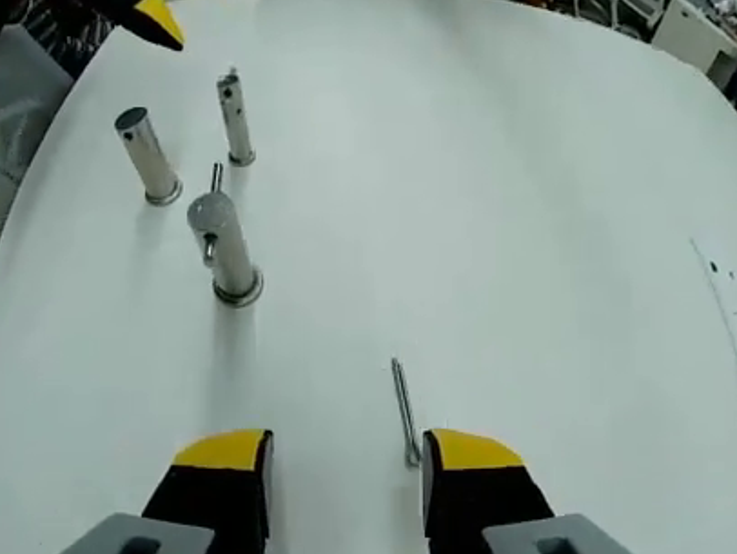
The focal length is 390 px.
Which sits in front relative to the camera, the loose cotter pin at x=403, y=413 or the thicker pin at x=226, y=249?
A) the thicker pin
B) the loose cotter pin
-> A)
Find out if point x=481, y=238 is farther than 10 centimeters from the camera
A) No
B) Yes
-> B)
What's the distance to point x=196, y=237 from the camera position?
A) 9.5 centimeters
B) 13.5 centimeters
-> B)
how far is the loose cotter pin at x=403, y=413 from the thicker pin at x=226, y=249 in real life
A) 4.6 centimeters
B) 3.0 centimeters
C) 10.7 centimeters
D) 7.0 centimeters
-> C)
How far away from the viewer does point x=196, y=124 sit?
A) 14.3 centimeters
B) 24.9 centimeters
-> B)
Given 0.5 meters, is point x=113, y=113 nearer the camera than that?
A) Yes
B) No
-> A)
